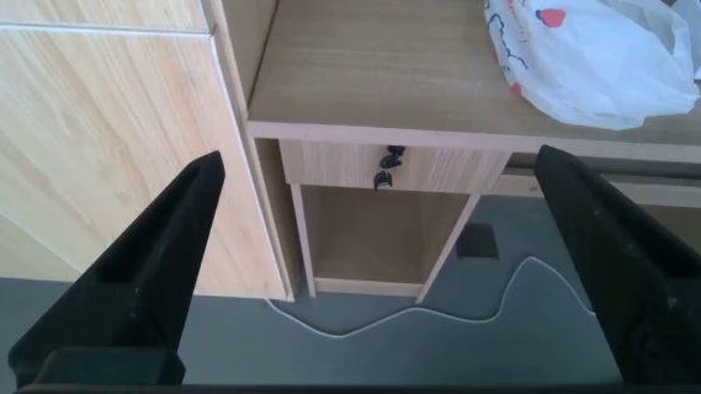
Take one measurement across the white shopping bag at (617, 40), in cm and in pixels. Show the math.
Actual size ≈ 24.4 cm
Opposite edges: (492, 40), (690, 40)
Apparent size = 690 - 492 = 198 px
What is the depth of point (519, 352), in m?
1.003
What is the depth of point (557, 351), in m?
1.003
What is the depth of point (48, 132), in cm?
51.0
